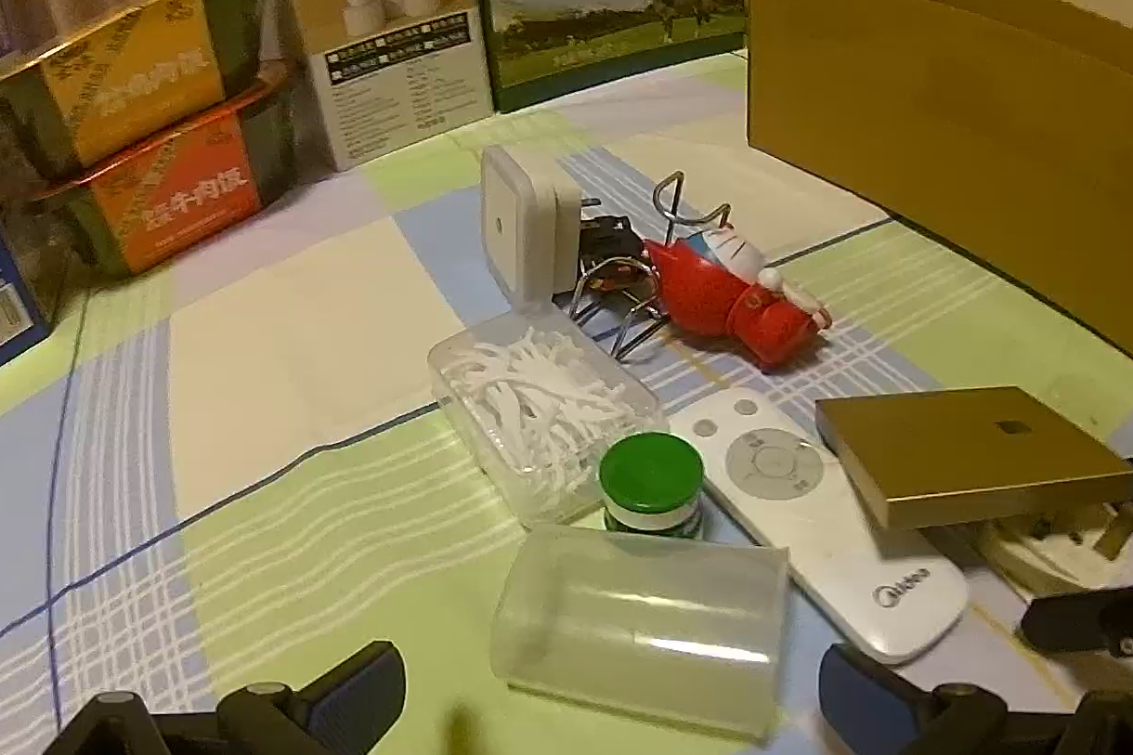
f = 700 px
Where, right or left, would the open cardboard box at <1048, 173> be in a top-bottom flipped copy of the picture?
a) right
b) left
a)
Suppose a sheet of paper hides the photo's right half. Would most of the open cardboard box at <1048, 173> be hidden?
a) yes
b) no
a)
